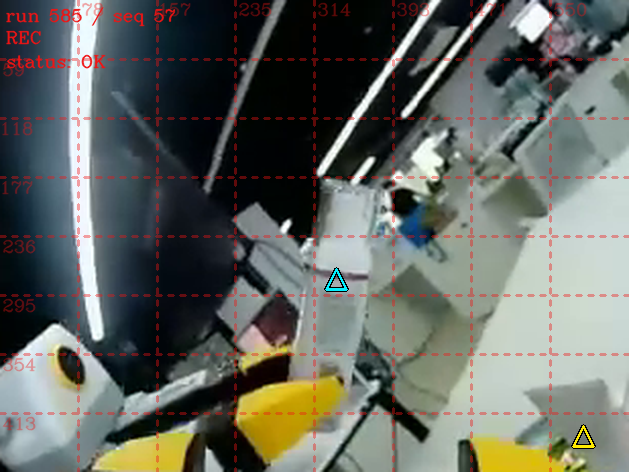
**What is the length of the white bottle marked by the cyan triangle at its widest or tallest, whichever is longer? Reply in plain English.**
Roughly 8.8 cm.

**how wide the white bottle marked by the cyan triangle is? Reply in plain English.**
About 2.8 cm.

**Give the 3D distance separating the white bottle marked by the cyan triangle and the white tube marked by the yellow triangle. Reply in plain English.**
About 16.0 cm apart.

